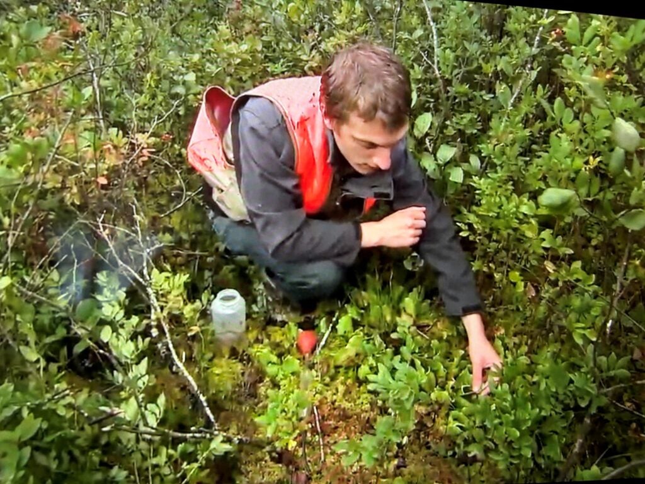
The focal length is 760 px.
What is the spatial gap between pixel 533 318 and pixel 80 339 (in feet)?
2.38

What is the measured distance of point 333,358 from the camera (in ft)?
3.85

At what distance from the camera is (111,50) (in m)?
1.09

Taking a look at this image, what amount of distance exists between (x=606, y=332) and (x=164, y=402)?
745 mm

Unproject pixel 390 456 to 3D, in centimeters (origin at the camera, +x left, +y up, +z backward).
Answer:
(-11, -33, -118)

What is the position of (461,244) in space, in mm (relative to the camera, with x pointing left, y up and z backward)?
(-230, -4, -1259)

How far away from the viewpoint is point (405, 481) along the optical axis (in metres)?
1.18

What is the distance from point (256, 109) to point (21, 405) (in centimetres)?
52

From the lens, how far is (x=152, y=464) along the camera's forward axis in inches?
41.6

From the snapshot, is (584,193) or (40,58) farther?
(584,193)

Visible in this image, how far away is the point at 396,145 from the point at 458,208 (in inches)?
6.7

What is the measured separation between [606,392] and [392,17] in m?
0.72

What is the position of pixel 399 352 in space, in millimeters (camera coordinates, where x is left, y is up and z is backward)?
(-123, -176, -1209)

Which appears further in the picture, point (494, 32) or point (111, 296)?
point (494, 32)

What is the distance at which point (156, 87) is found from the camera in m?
1.12

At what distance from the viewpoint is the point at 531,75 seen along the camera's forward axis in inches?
51.3

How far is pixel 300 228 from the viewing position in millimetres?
1140

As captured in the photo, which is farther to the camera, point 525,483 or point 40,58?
point 525,483

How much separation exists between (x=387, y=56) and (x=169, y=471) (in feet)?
2.28

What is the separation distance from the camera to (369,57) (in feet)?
3.81

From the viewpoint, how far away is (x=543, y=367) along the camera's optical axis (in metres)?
1.26
